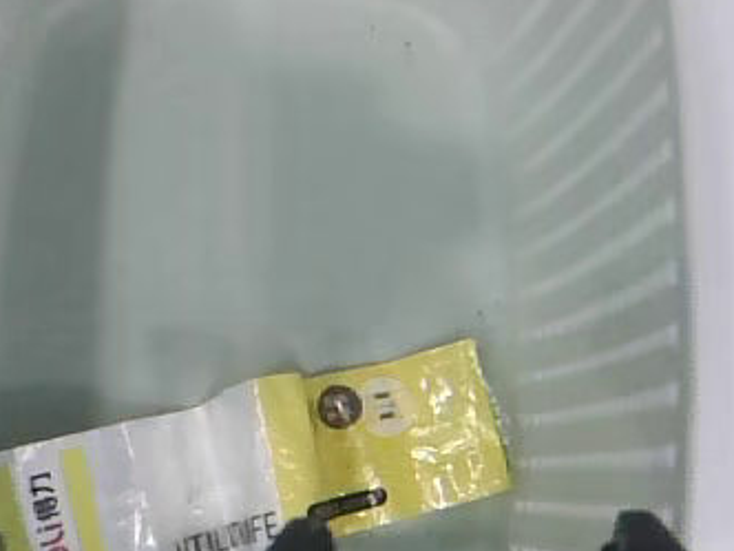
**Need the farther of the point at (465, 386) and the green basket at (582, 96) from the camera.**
The point at (465, 386).

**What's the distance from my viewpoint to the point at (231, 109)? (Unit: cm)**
27.8 centimetres.

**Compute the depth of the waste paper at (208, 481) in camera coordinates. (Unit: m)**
0.245 metres.

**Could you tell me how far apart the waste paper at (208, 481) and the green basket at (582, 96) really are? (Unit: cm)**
11.7 centimetres.

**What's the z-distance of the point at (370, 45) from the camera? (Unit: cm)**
28.4 centimetres.

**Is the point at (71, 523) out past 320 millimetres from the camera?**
No.

